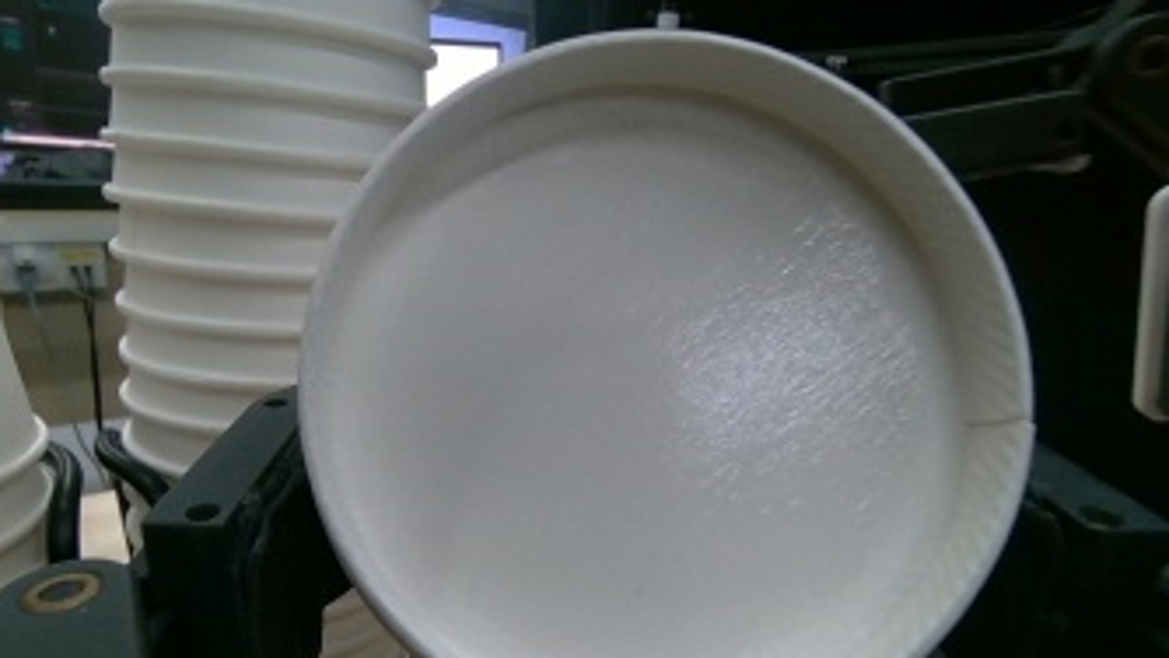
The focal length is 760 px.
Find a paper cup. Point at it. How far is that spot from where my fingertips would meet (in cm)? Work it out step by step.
Where the fingertips would meet: at (597, 463), depth ≈ 11.2 cm
Paper cup: at (659, 386), depth ≈ 8.3 cm
Ahead = object depth - fingertip depth = 8.3 - 11.2 = -2.9 cm
Right of the fingertips ≈ 0.4 cm
Down from the fingertips ≈ -1.0 cm
Distance = √(ahead² + right² + down²) = √((-2.9)² + 0.4² + (-1.0)²) = 3.1 cm
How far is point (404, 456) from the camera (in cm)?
8.0
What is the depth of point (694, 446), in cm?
8.2
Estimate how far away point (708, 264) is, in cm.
8.3
